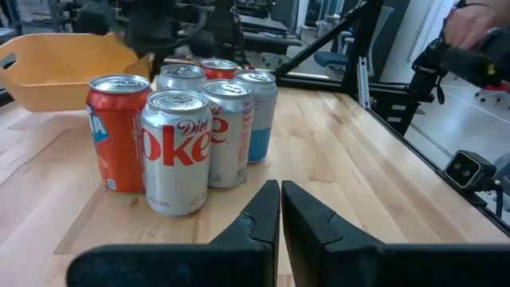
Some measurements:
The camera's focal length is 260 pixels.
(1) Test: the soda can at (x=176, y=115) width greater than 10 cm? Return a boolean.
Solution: false
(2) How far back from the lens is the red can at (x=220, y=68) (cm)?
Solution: 34.7 cm
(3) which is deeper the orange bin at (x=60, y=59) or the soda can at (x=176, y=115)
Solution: the orange bin
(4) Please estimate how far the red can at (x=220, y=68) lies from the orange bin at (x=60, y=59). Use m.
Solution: 0.304 m
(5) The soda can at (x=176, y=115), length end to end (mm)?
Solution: 124 mm
